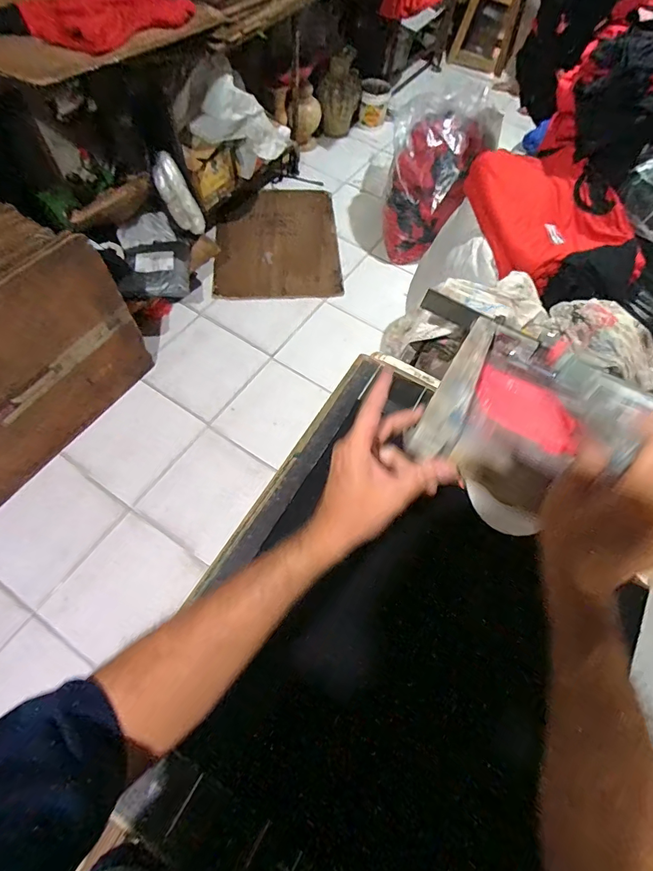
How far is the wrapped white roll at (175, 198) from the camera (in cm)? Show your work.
Edge pixels: (157, 153), (200, 235)
Actual size ≈ 35.6 cm
Size in pixels = √((200 − 157)² + (235 − 153)²) = 93 px
Focal length ≈ 420 px
Distance from the camera = focal length × actual size ÷ size in pixels = 420 × 35.6 ÷ 93 = 160.8 cm
